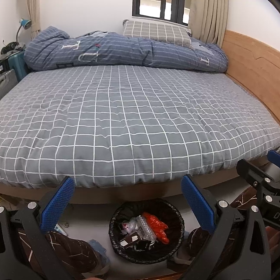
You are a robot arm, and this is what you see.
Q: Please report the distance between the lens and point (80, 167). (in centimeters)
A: 27.8
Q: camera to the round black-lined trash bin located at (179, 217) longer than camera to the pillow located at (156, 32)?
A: no
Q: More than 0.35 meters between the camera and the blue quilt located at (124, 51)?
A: yes
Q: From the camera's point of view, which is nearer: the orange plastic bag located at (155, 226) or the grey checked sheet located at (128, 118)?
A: grey checked sheet
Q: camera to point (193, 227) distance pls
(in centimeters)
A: 61.9
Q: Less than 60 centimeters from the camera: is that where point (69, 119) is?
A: yes
